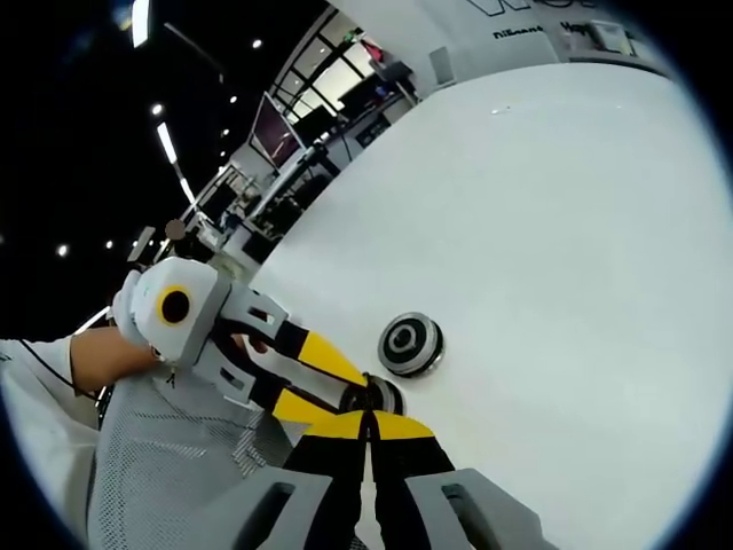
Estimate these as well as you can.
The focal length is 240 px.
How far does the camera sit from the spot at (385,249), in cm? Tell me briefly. Somewhere near 26.0 cm.
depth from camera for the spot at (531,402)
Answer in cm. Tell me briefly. Somewhere near 9.4 cm.
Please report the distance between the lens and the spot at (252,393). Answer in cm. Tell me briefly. 13.8 cm or so.
